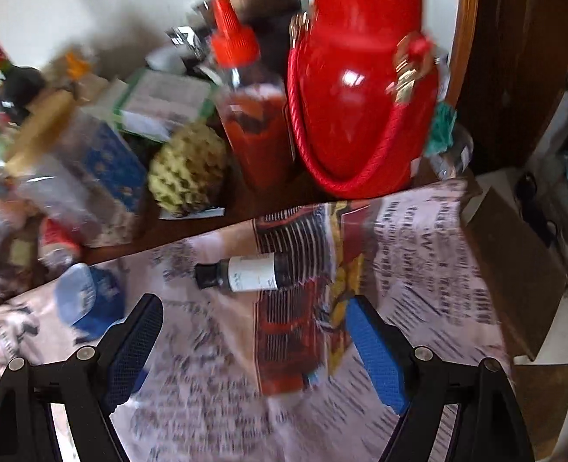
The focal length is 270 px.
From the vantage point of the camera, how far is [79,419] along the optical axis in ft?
0.123

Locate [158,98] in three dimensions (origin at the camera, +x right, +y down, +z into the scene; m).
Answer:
(-0.139, -0.153, 0.253)

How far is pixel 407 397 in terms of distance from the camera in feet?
0.199

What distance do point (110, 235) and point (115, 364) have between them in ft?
0.737

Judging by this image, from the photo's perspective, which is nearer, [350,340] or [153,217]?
[350,340]

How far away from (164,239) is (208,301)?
0.277 feet

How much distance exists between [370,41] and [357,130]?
0.056 metres

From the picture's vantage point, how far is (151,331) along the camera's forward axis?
9.4 centimetres

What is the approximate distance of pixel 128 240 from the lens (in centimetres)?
24.5

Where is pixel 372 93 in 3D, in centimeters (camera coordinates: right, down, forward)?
(5.1, -7.4, 12.7)

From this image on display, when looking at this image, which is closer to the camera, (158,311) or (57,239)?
(158,311)

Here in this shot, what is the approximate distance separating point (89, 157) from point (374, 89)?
21.9 centimetres

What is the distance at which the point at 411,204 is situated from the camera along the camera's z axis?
198 mm

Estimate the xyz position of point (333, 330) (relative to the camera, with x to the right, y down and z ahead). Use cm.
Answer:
(3.8, 7.4, 18.8)

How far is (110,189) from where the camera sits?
204 millimetres

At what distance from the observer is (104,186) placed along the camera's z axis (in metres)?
0.197

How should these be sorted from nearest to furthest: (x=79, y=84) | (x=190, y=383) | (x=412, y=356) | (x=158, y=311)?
(x=412, y=356), (x=158, y=311), (x=190, y=383), (x=79, y=84)

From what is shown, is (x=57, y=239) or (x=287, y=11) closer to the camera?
(x=287, y=11)

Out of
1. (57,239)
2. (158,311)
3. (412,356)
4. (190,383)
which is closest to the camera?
(412,356)

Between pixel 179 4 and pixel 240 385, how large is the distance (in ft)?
1.639

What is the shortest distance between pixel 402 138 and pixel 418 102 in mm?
27

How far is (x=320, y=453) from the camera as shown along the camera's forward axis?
14.4 cm

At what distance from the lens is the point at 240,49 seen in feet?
0.484
